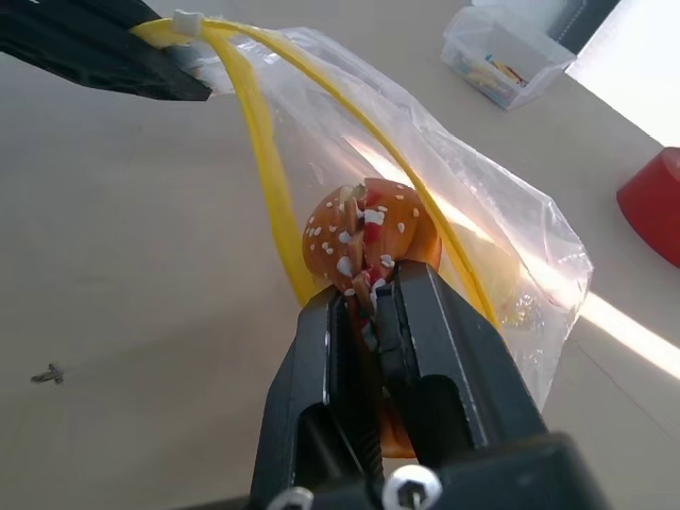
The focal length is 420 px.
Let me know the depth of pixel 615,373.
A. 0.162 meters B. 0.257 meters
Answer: B
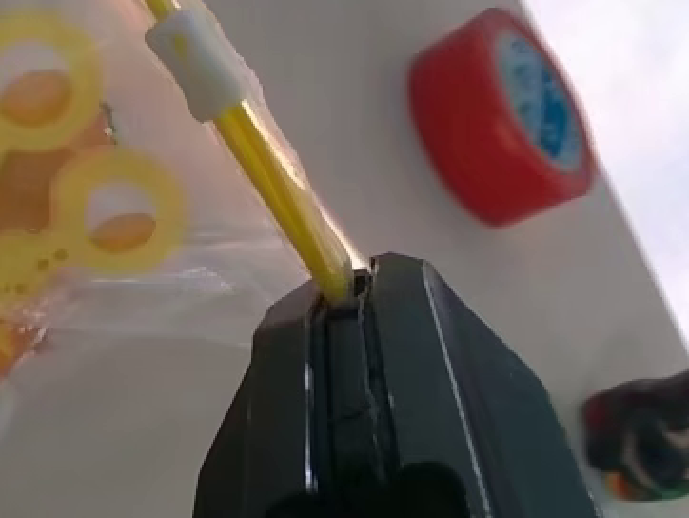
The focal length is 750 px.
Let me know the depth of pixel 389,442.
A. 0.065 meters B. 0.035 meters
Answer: A
